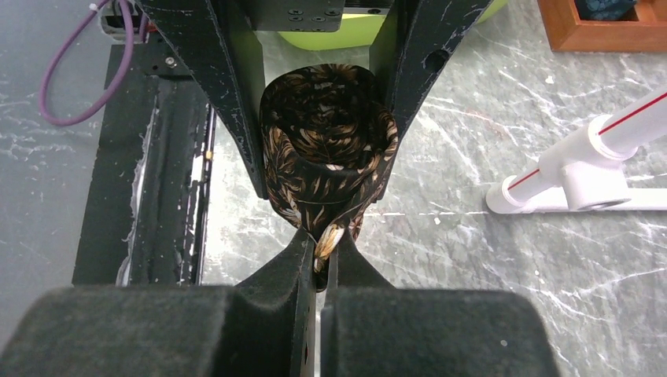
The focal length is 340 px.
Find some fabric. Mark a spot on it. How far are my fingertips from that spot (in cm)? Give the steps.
Where the fingertips would meet: pixel (326, 229), depth ~ 14.9 cm
Fabric: pixel (329, 133), depth ~ 12.6 cm
Ahead = object depth - fingertip depth = 12.6 - 14.9 = -2.3 cm
Right of the fingertips ~ 0.2 cm
Down from the fingertips ~ -3.9 cm
Total distance = sqrt(ahead**2 + right**2 + down**2) = sqrt((-2.3)**2 + 0.2**2 + (-3.9)**2) = 4.5 cm
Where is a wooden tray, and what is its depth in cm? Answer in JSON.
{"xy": [635, 34], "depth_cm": 44.5}
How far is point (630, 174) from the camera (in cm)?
41.8
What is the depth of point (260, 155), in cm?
14.4
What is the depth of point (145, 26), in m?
0.427
